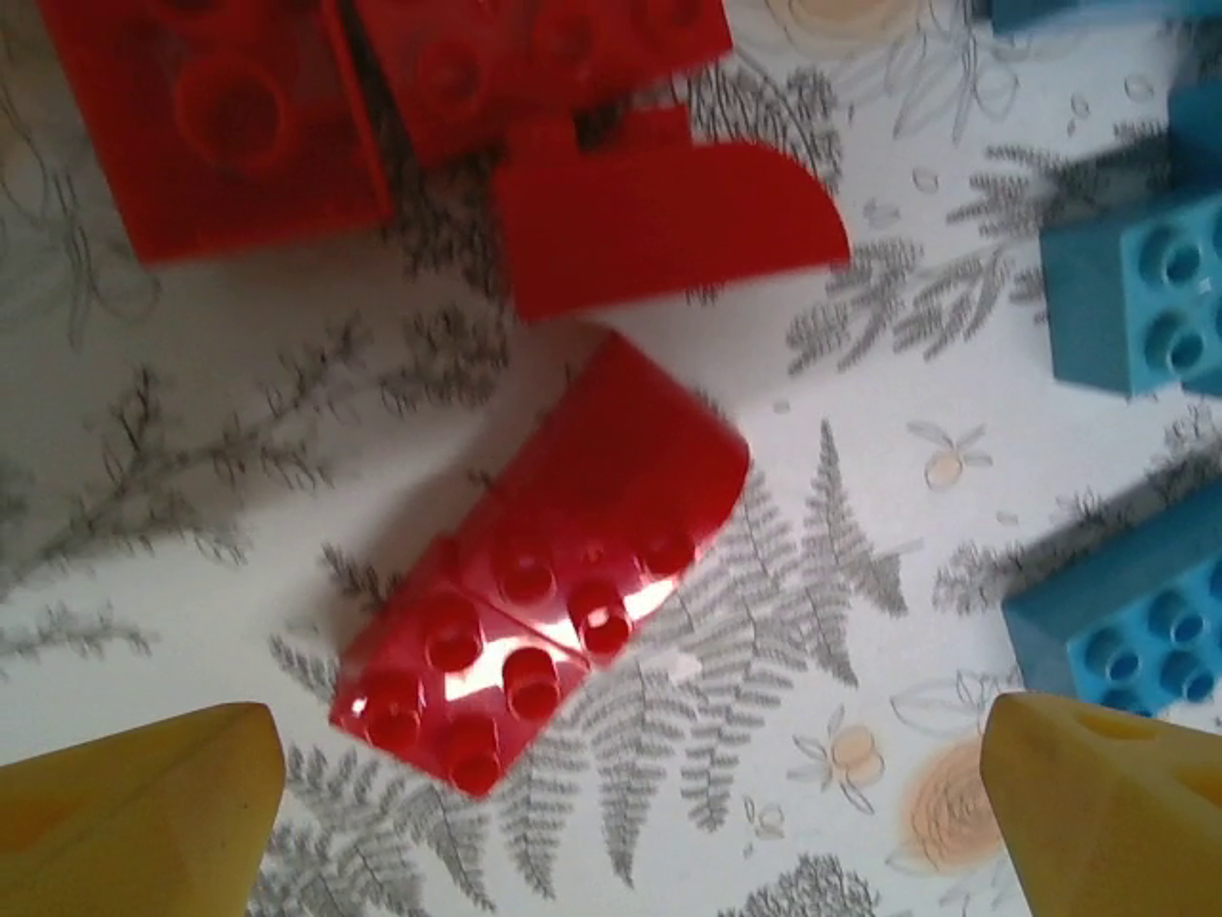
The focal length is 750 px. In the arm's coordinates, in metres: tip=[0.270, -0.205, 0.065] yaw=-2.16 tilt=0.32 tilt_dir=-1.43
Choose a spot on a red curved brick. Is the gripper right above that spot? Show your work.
Red curved brick: pixel (556, 595)
Spot straight below the gripper: (587, 632)
Error right in the picture ≈ -0.005 m
Error up in the picture ≈ 0.005 m
Picture right, in the arm's axes = (cos(yaw), sin(yaw)) = (cos(-2.16), sin(-2.16)) = (-0.556, -0.831)
Picture up, in the arm's axes = (-sin(yaw), cos(yaw)) = (0.831, -0.556)
Move = error right × picture right + error up × picture up = -0.005 × (-0.556, -0.831) + 0.005 × (0.831, -0.556) = (0.007, 0.001) m
Target = tip + move = (0.270, -0.205) + (0.007, 0.001) = (0.277, -0.204) m
Distance to move = √(0.007² + 0.001²) = 0.007 m
Lined up (within 0.02 m)? 0.007 < 0.02, so yes
